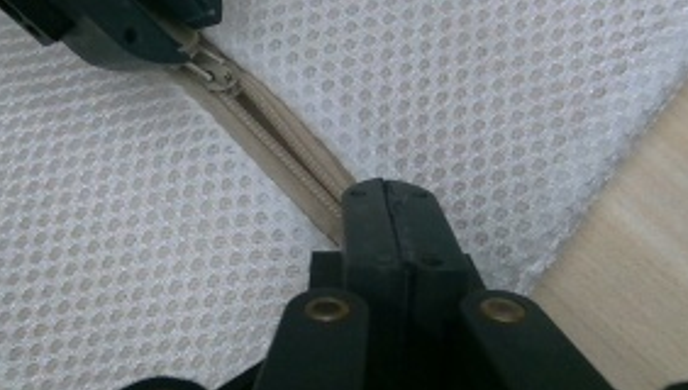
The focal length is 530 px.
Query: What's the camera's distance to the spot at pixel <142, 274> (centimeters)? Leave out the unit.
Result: 11.6
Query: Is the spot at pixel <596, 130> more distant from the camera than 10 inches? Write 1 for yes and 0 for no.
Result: 0
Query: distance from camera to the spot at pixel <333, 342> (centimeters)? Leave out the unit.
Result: 6.2
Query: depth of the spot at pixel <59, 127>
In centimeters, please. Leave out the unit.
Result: 12.6
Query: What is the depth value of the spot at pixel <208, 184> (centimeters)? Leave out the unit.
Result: 11.9
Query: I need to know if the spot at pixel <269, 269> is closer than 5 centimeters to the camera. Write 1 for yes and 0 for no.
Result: 0
